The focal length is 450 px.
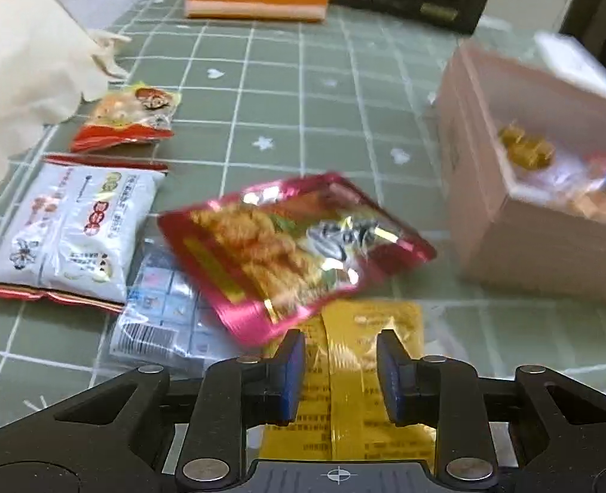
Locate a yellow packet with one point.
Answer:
(371,375)

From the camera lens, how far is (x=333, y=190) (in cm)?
25.6

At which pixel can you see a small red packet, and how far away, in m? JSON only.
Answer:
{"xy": [126, 121], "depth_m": 0.272}

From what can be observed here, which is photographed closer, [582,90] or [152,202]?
[152,202]

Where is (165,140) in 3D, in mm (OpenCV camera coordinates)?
(-94, -71, 289)

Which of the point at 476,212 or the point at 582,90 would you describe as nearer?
the point at 476,212

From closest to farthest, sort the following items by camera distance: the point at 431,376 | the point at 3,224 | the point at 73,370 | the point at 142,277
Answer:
the point at 431,376 < the point at 73,370 < the point at 142,277 < the point at 3,224

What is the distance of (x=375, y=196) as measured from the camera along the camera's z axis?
28.0 cm

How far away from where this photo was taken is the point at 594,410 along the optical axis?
0.229ft

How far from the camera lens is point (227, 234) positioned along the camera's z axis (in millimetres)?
221

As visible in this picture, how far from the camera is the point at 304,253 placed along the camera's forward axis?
8.59 inches

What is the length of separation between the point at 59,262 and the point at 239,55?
260mm

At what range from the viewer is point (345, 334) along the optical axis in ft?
0.599

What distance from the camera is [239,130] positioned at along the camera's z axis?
0.306 metres

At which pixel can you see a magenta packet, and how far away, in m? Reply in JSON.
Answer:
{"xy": [293, 249], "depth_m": 0.219}

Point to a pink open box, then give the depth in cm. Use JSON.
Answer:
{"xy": [563, 219], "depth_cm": 20.1}

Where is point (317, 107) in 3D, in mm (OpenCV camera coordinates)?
(11, -107, 337)

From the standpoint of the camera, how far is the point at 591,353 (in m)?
0.222

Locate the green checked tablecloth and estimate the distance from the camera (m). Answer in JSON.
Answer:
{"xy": [300, 88], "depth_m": 0.351}

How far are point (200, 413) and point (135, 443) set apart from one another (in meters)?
0.014

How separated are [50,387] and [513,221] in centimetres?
23.6

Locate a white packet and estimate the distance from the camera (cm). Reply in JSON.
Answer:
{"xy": [73, 231], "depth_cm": 21.0}

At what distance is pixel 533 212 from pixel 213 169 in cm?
19.0
